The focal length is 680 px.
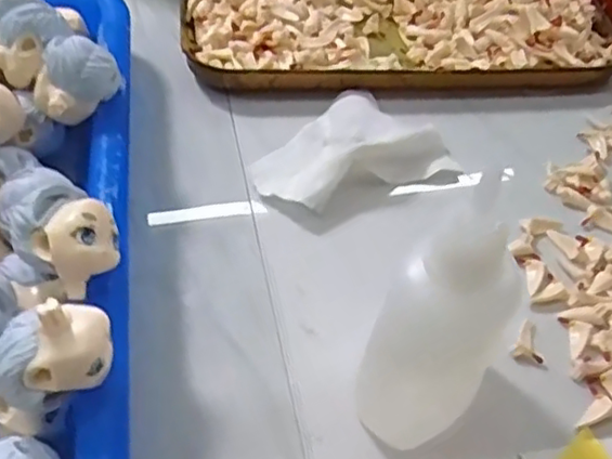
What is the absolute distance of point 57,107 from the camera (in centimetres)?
21.9

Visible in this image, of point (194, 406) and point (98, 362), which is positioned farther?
point (194, 406)

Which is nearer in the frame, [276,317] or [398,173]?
[276,317]

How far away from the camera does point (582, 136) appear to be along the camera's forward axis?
0.923ft

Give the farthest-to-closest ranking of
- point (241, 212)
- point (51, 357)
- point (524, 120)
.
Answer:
point (524, 120), point (241, 212), point (51, 357)

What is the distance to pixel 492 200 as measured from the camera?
0.841 feet

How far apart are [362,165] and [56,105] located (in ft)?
0.35

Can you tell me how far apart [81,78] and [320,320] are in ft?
0.36

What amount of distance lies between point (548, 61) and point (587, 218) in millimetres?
83

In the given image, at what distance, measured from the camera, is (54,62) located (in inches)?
8.62

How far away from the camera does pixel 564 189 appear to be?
25.8 centimetres

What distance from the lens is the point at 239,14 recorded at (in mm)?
299

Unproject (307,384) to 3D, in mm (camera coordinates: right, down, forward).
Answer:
(0, 47, 205)

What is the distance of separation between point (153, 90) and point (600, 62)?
0.20m

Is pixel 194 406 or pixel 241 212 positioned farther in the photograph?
pixel 241 212

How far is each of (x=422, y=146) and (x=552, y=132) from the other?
63 mm

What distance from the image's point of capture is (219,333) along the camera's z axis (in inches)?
8.49

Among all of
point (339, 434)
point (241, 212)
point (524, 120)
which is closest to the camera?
point (339, 434)

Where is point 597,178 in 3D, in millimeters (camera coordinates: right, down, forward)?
(113, -20, 258)

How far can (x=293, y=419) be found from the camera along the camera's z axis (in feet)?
0.65

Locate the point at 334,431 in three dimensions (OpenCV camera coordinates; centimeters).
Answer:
(0.8, 5.8, 19.6)

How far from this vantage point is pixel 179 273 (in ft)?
0.75

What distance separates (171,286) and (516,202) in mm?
131
